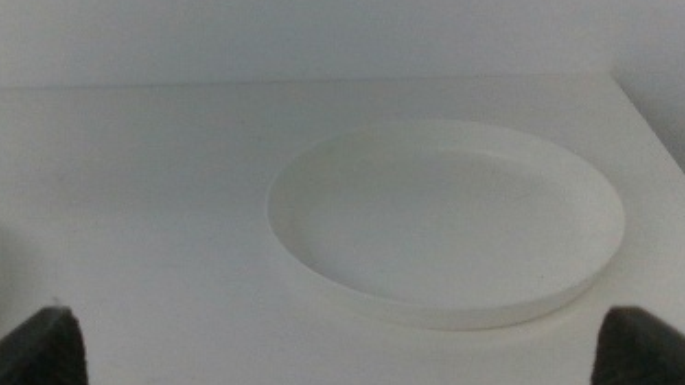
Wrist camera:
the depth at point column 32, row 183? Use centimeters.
51.1 centimeters

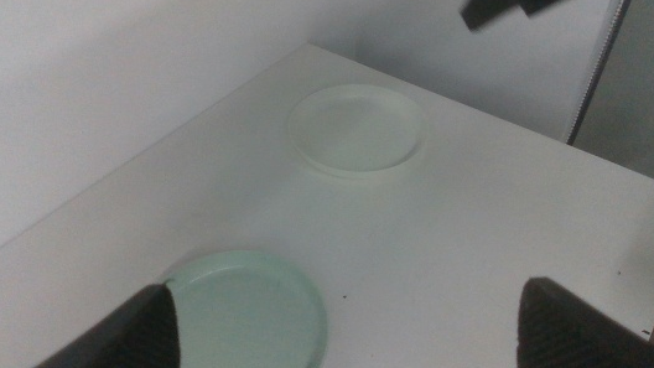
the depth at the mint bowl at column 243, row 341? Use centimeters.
56.9 centimeters

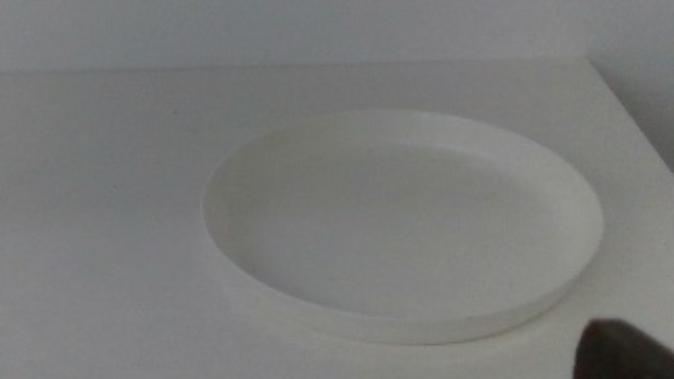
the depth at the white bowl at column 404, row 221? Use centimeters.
47.2 centimeters

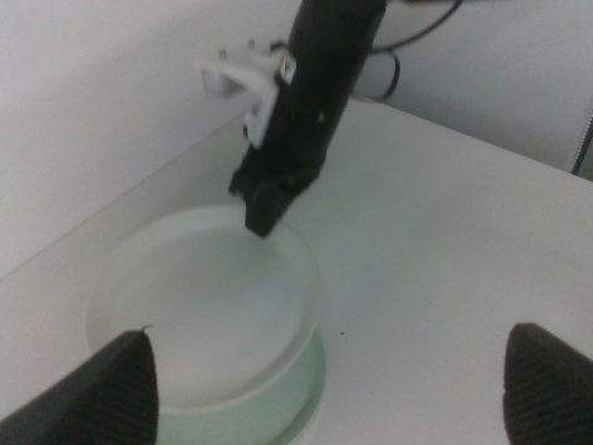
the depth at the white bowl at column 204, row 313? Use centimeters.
49.6 centimeters

